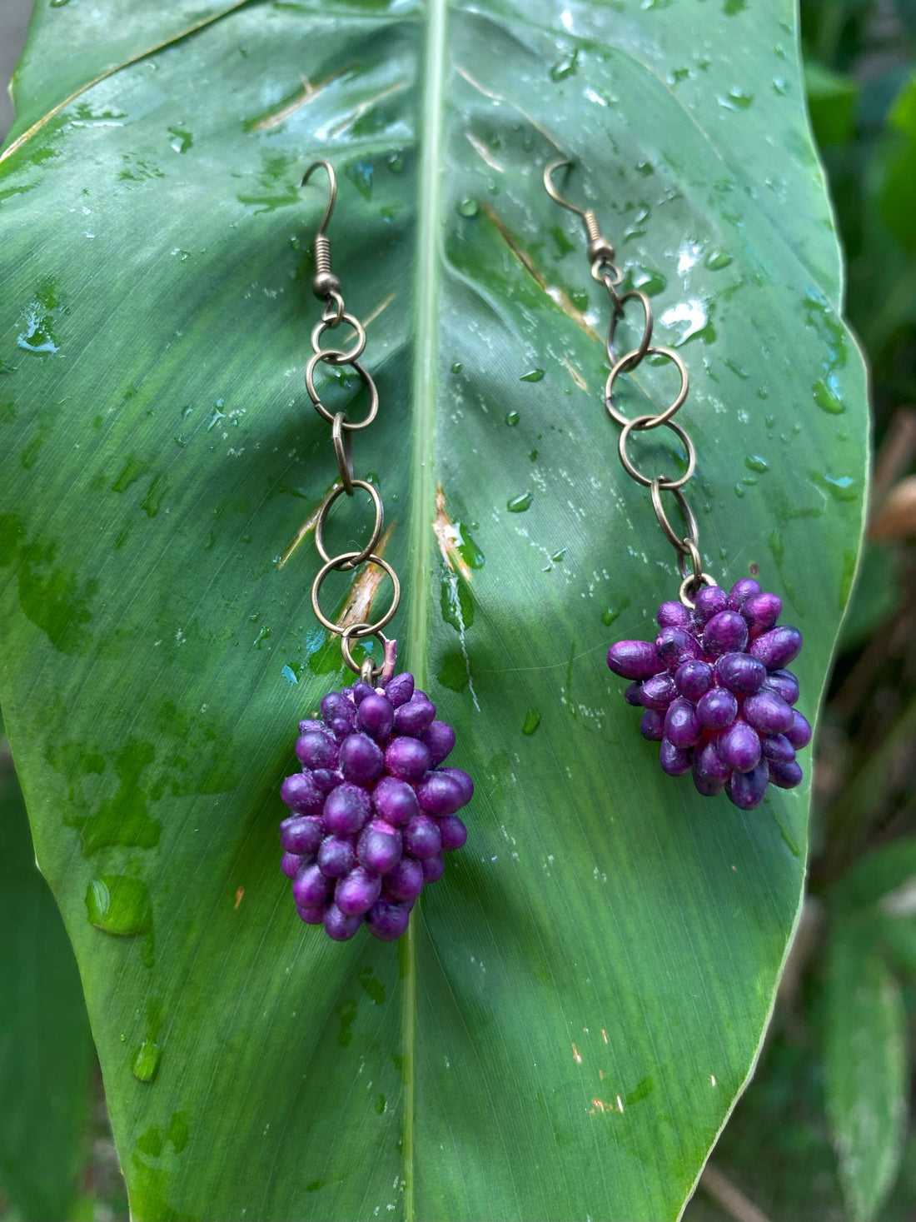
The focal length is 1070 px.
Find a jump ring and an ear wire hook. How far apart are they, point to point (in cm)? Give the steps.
Jump ring: at (342, 567), depth ≈ 12.3 cm
Ear wire hook: at (324, 250), depth ≈ 13.1 cm
Offset across the image ≈ 3.9 cm
Depth offset = 13.1 - 12.3 = 0.8 cm
Total distance = √(offset across the image² + depth offset²) = √(3.9² + 0.8²) = 4.0 cm
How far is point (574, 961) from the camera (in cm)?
11.7
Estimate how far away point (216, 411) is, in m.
0.123
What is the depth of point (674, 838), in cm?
12.1
